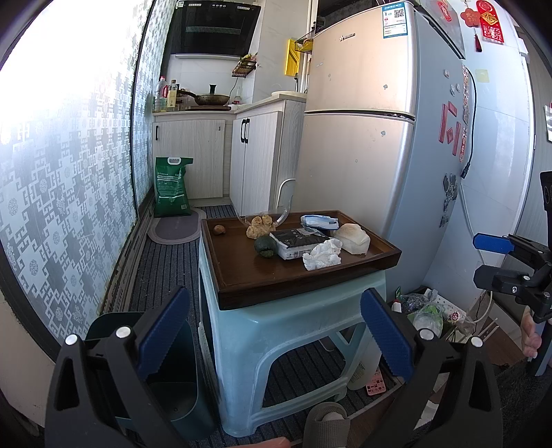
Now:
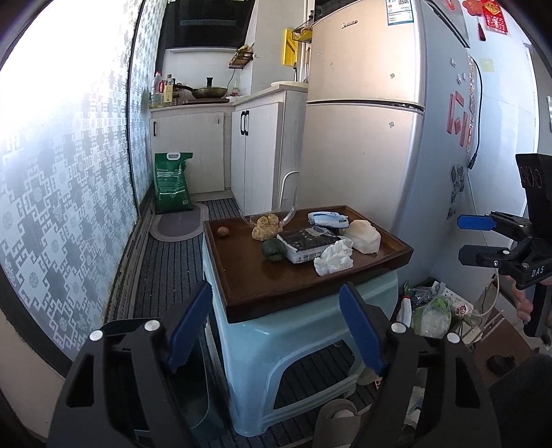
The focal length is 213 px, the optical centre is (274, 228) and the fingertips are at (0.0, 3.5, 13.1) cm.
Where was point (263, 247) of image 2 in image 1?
[255, 243]
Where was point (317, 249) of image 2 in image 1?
[306, 247]
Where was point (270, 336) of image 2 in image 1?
[259, 325]
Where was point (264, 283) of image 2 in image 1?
[255, 275]
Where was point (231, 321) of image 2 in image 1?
[222, 308]
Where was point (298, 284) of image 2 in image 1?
[286, 276]
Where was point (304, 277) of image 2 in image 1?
[293, 272]
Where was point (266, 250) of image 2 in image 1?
[258, 245]
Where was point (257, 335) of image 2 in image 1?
[246, 324]
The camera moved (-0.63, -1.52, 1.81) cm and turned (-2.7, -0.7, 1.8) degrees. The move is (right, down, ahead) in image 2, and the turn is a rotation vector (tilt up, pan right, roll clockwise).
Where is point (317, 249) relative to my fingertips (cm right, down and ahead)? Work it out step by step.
In image 1: (306, 247)
Lens distortion: small
Without the rotation = (306, 247) rotated by (2.7, 0.7, -1.8) degrees = (309, 236)
Parallax in y = 236 − 249 = -13 px
Pixels from centre = 236 − 228 = 8 px
Depth = (focal length × move down − pixels from centre × move ahead) / parallax = (213 × (-1.52) − 8 × 1.81) / (-13) = (-323.76 − 14.48) / (-13) = -338.24 / (-13) = 26.0 cm
Right of the camera = (x − centre x) × depth / focal length = (317 − 274) × 26.0 / 213 = 5.2 cm
Down from the camera = (y − centre y) × depth / focal length = (249 − 228) × 26.0 / 213 = 2.6 cm
Offset = (right, down, depth) − fingertips = (5.2, 2.6, 26.0) − (0.0, 3.5, 13.1) = (5.2, -0.9, 12.9) cm
Between the fingers? no
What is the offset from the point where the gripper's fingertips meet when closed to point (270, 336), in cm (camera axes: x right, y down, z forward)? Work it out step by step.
In image 1: (259, 325)
Lens distortion: too large to triangulate
Estimated depth ≈ 18.7 cm
Right of the camera ≈ -0.4 cm
Down from the camera ≈ 10.6 cm
Offset = (right, down, depth) − fingertips = (-0.4, 10.6, 18.7) − (0.0, 3.5, 13.1) = (-0.4, 7.1, 5.6) cm
Between the fingers? no
